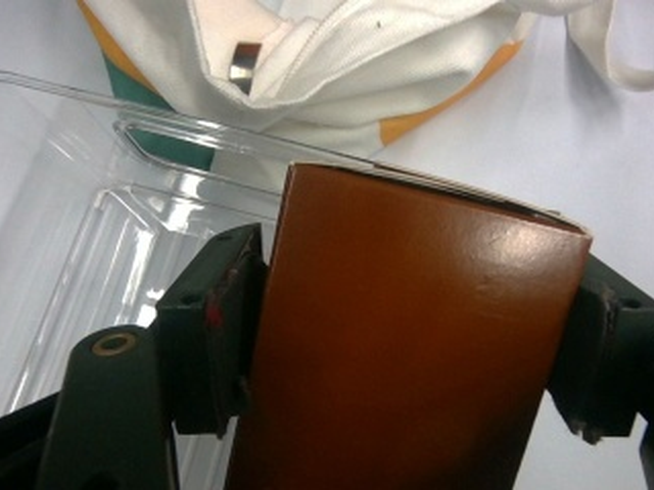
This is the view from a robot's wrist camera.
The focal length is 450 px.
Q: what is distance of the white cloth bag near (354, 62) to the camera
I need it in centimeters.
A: In camera coordinates, the white cloth bag near (354, 62) has a depth of 12.3 centimeters.
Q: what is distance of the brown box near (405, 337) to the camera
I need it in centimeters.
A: In camera coordinates, the brown box near (405, 337) has a depth of 7.8 centimeters.
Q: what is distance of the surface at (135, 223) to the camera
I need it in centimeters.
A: In camera coordinates, the surface at (135, 223) has a depth of 19.8 centimeters.
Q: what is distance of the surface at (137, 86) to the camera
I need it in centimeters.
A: In camera coordinates, the surface at (137, 86) has a depth of 18.7 centimeters.
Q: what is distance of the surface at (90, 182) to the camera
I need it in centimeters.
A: In camera coordinates, the surface at (90, 182) has a depth of 20.2 centimeters.
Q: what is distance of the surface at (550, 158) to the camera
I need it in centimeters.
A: In camera coordinates, the surface at (550, 158) has a depth of 20.7 centimeters.
